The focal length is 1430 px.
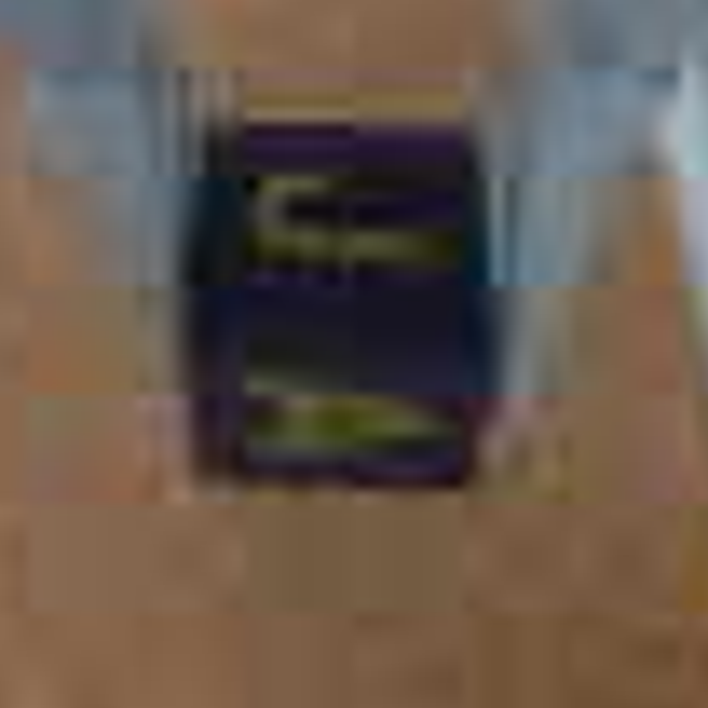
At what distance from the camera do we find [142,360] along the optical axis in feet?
1.457

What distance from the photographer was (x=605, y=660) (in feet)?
1.266

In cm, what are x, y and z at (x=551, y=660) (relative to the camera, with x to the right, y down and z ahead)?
(5.3, 8.3, 38.7)

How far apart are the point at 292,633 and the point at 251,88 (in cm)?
19.8

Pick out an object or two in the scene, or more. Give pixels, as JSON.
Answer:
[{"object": "purple block", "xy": [347, 333]}]

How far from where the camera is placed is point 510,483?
1.364 ft

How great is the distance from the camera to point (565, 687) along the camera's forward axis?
15.07 inches

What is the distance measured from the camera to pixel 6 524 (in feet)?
1.366

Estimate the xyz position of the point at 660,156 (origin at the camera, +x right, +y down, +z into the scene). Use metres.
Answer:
(0.102, -0.066, 0.473)

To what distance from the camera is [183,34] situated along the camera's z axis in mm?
514

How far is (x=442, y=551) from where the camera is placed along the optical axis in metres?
0.407

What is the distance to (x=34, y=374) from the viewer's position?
1.454 feet

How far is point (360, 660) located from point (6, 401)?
13.5 cm

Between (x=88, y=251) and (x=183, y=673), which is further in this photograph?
(x=88, y=251)

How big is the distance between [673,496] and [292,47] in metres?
0.211

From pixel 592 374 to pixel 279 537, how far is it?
0.350ft

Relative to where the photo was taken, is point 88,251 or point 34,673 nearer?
point 34,673
